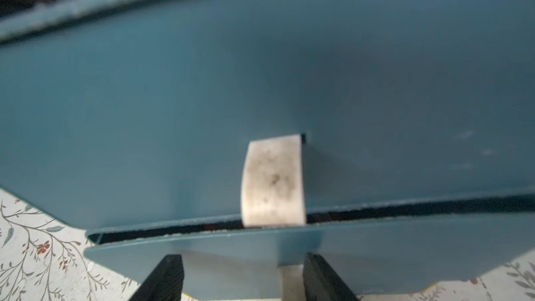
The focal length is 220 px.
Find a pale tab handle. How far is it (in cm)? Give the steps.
Location: (272, 193)
Endpoints: (269, 138), (274, 226)
Apparent span = √((274 - 269)² + (226 - 138)²) = 88 px
True span ≈ 2.0 cm
Distance from the camera = focal length · true span / apparent span = 220 · 2.0 / 88 = 5.0 cm
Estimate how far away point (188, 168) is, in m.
0.067
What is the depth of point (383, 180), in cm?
6.8
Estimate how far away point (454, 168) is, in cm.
6.3
